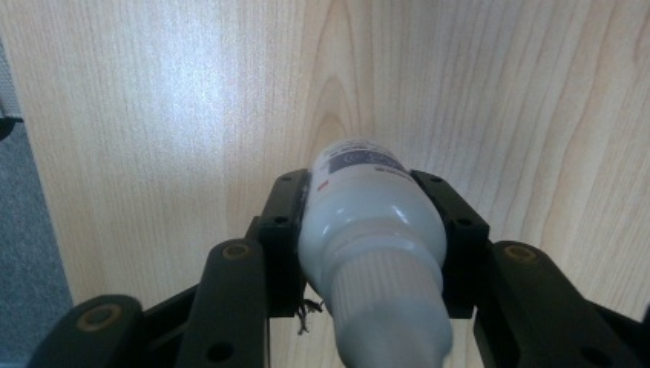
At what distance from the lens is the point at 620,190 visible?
0.162m

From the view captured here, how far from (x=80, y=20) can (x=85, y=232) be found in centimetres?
9.0

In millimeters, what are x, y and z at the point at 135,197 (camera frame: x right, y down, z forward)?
(-84, 5, 148)

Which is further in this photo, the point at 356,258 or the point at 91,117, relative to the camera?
the point at 91,117

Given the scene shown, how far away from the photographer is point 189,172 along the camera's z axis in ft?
0.477

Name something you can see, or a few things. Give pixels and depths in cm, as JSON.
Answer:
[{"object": "small white bottle", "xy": [368, 230], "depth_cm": 6.6}]

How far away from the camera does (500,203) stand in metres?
0.161

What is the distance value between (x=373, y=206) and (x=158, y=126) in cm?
10.8

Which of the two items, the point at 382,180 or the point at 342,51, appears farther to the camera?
the point at 342,51

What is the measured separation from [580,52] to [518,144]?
0.142 ft

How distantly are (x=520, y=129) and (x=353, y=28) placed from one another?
3.42 inches

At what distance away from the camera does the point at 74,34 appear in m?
0.124

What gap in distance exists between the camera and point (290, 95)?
0.137 m

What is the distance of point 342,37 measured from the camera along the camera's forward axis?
131 mm

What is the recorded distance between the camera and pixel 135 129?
0.138 m

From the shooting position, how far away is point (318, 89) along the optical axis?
137 mm

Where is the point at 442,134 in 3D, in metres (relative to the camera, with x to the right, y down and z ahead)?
(0.052, -0.022, 0.147)

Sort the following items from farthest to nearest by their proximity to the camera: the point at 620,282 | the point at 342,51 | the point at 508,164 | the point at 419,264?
the point at 620,282 > the point at 508,164 > the point at 342,51 > the point at 419,264
